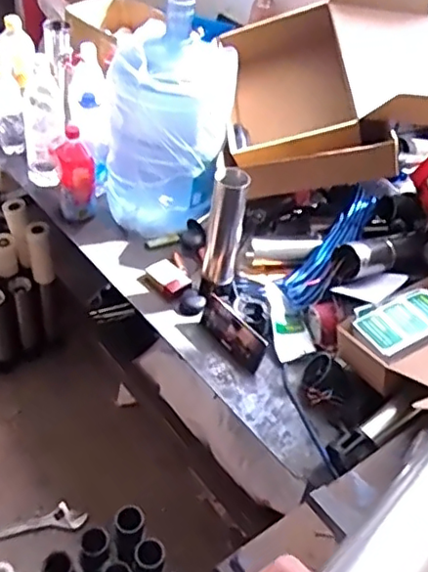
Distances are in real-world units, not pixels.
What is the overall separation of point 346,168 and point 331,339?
1.159ft

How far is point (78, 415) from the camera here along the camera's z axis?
174.4cm

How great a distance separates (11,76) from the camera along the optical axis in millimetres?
1509

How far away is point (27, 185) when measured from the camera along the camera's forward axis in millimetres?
1579

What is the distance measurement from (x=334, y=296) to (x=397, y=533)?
2.929 feet

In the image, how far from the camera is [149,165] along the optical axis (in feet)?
4.372

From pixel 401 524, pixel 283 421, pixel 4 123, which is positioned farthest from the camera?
pixel 4 123

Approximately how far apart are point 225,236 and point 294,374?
0.299 meters

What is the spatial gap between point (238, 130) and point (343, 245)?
0.394 meters

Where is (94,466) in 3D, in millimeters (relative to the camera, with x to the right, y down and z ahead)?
(-323, 488, 1676)

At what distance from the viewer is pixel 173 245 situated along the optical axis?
1.423 meters

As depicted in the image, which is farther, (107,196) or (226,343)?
(107,196)

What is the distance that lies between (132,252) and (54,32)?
0.736 meters

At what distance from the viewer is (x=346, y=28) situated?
4.646ft

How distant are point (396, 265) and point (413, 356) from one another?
1.006 feet

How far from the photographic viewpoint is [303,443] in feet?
3.463

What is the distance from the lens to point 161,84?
120.5cm

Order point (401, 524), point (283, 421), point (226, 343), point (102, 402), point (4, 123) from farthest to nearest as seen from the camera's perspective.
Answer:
point (102, 402)
point (4, 123)
point (226, 343)
point (283, 421)
point (401, 524)

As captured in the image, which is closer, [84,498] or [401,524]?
[401,524]

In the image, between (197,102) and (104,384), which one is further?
(104,384)

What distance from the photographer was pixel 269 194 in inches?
51.74

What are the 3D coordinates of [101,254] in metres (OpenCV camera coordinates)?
(-0.250, -0.070, 1.367)

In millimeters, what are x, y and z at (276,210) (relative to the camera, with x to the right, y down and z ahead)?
(141, -172, 1403)
